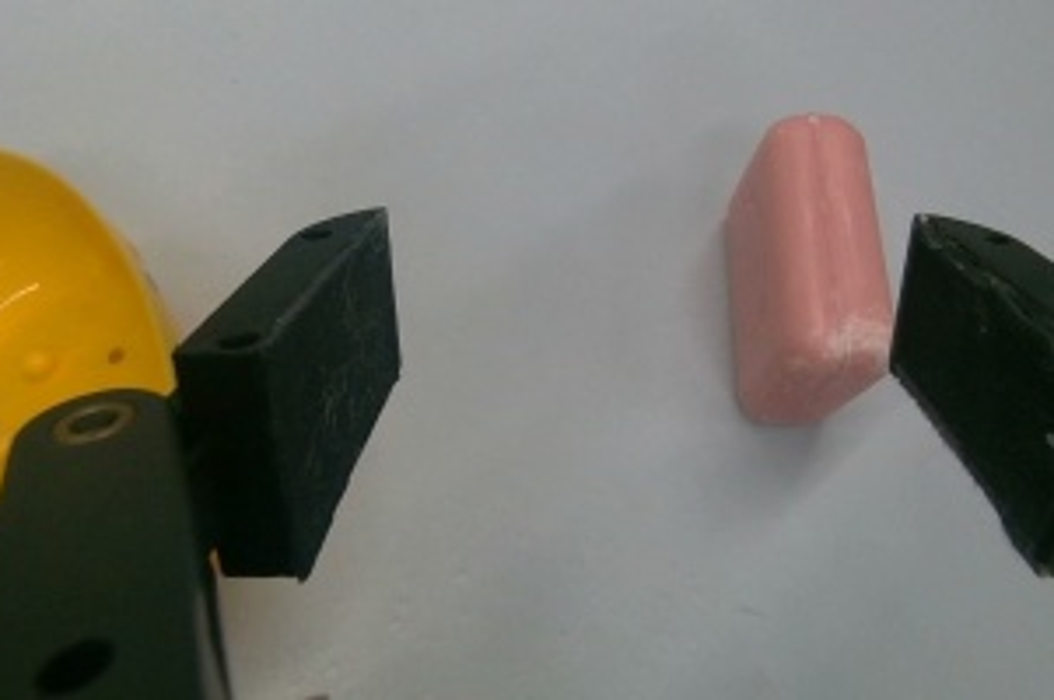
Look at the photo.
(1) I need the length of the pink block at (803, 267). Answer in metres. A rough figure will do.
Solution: 0.08 metres.
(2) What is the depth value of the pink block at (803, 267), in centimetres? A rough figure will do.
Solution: 19 centimetres.
